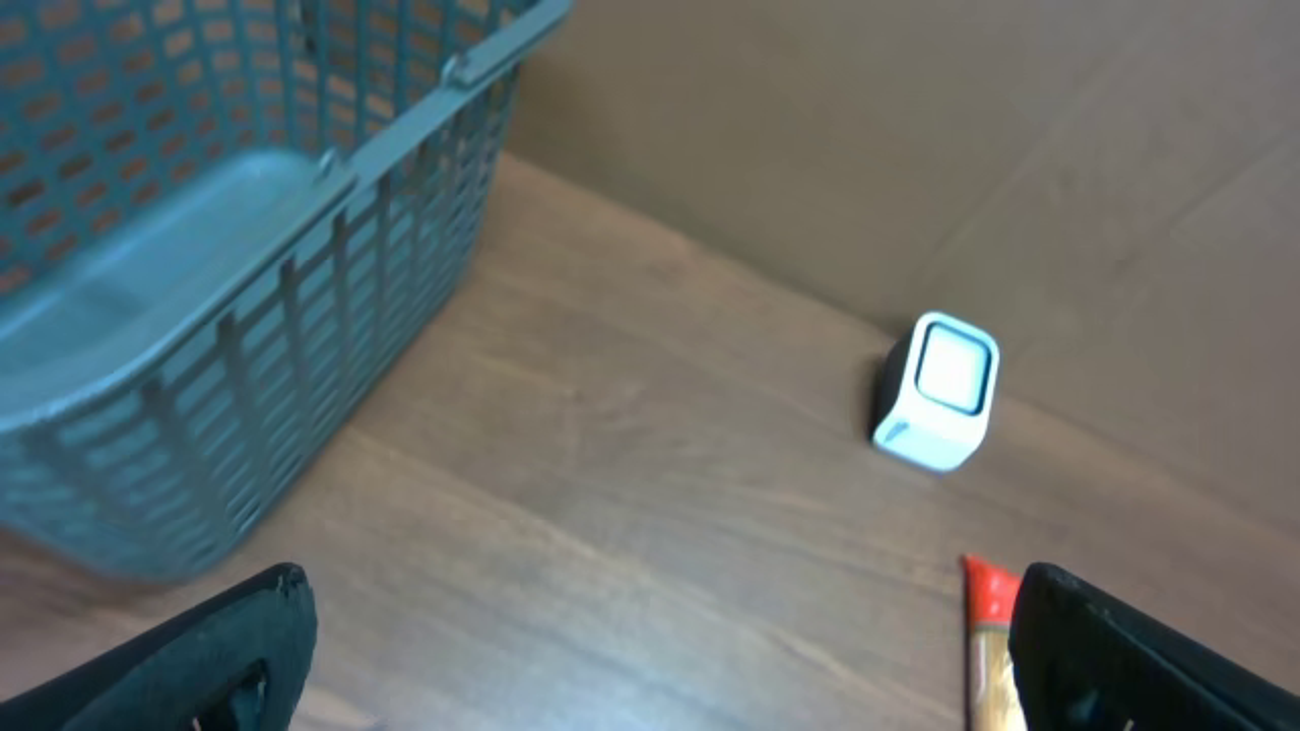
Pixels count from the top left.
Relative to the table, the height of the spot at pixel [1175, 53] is 0.346 metres.
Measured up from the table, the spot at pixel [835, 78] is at 0.220 metres.
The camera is 0.473 metres above the table.
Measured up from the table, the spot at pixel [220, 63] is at 0.122 metres.
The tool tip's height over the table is 0.381 metres.
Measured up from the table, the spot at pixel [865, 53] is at 0.250 metres.
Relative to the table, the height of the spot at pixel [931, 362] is 0.076 metres.
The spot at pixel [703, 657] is 0.000 metres above the table.
